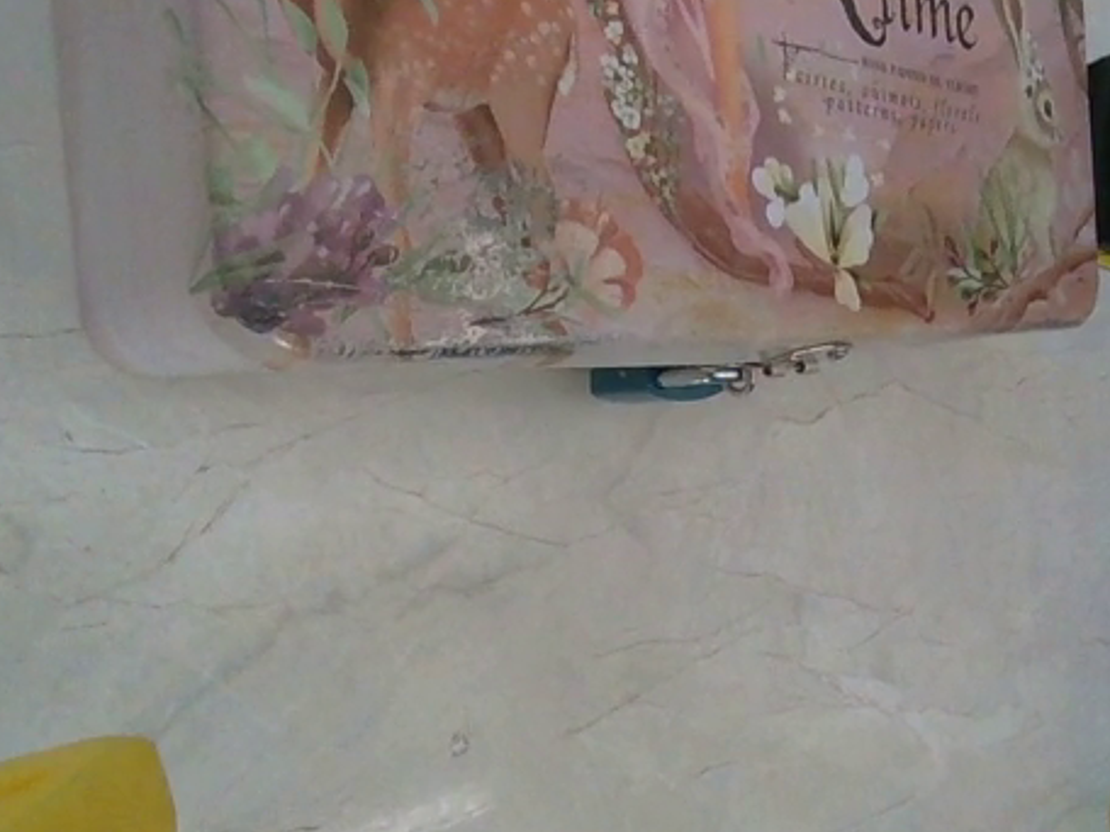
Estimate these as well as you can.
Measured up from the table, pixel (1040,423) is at 0.000 metres.
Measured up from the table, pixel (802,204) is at 0.085 metres.
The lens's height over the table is 0.204 metres.
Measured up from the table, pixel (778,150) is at 0.085 metres.
